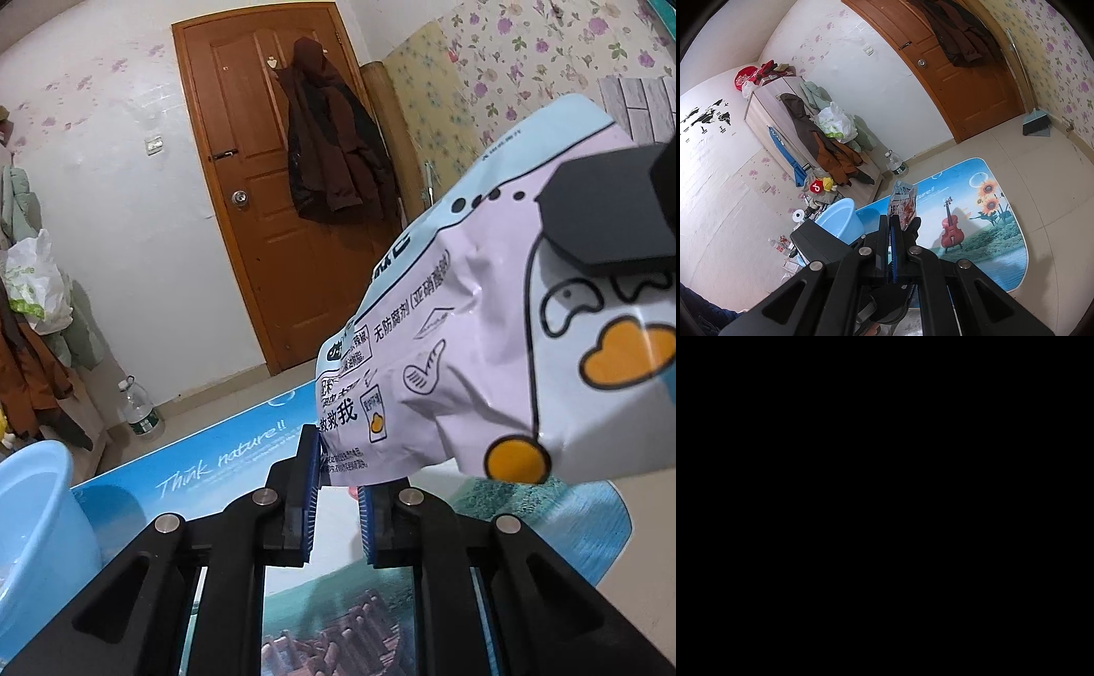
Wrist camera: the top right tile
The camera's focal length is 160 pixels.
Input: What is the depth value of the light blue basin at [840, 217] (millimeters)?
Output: 513
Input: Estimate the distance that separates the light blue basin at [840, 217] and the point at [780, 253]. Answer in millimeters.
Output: 1070
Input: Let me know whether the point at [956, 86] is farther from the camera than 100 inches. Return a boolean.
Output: false
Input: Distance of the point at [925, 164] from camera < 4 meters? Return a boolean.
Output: true
